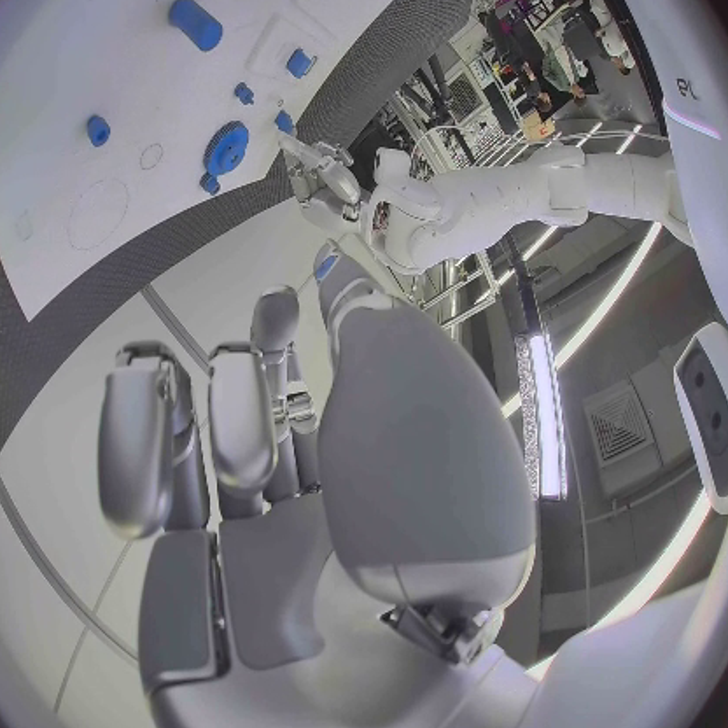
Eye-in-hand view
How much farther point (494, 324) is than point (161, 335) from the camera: 1600mm.
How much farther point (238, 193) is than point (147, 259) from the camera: 109mm.
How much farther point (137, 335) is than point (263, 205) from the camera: 267mm.
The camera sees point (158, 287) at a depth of 828mm.
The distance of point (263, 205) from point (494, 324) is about 2590mm.
